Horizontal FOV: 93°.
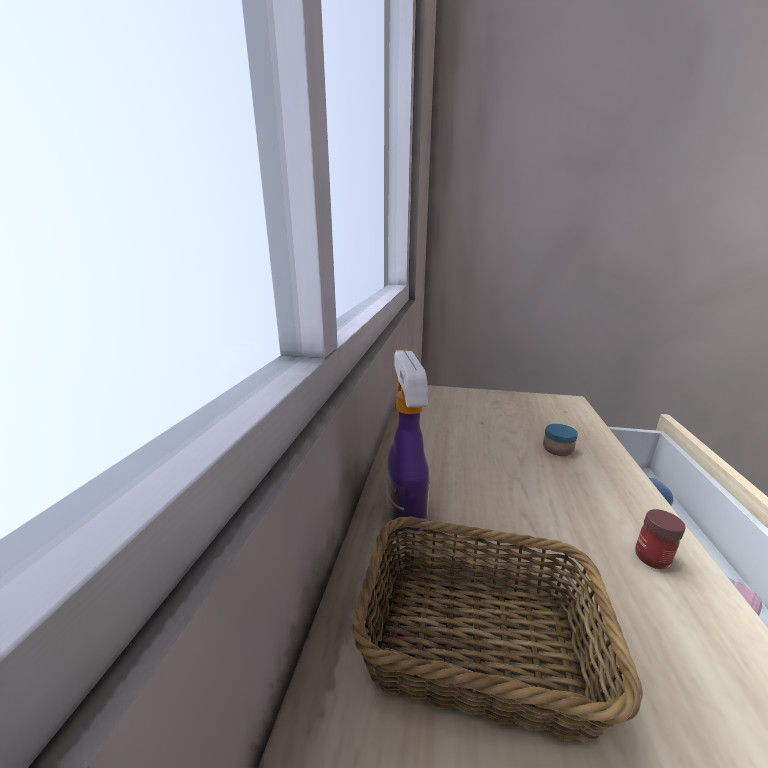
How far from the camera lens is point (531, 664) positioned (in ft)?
1.058

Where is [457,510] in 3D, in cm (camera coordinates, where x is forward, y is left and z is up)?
(51.5, -10.5, -18.0)

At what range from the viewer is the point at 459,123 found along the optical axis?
123.9cm

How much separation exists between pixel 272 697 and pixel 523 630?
23.3cm

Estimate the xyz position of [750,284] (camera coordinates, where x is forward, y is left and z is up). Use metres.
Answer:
(1.252, -1.269, 0.344)

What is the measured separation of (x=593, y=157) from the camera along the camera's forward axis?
1205 mm

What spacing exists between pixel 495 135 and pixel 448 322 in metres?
0.658

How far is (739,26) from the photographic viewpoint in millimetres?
1033

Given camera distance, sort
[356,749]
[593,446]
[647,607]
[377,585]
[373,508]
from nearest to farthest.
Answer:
[356,749], [377,585], [647,607], [373,508], [593,446]

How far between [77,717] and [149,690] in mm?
24

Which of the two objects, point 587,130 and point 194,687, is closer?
point 194,687

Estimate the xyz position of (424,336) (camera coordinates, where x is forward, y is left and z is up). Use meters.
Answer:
(1.534, -0.172, 0.201)

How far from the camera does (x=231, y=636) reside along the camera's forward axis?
222 mm

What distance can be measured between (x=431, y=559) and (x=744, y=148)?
159.0 centimetres

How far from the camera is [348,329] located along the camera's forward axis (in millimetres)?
554

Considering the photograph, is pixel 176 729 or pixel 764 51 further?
pixel 764 51

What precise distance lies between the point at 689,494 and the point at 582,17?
1.371 m

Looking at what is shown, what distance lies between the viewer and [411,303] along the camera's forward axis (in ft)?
3.541

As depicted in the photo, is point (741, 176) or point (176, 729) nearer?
point (176, 729)

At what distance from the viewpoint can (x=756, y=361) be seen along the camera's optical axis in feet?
4.382

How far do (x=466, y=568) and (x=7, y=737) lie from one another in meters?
0.360

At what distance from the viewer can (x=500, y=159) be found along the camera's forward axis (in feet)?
4.118

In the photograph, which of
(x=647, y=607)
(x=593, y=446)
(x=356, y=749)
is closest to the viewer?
(x=356, y=749)
